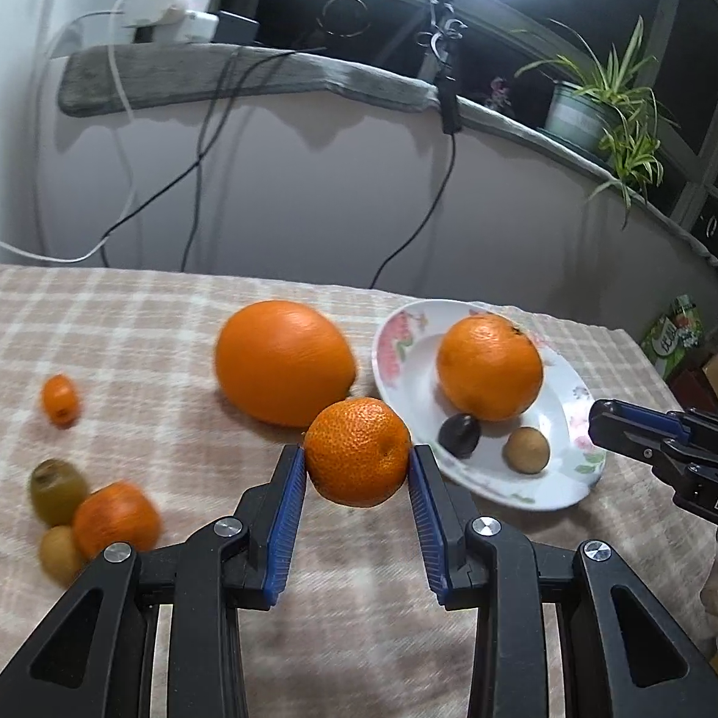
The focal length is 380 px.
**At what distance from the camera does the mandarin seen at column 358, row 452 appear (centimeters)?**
11.0

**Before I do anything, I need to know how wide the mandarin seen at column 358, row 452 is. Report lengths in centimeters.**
3.5

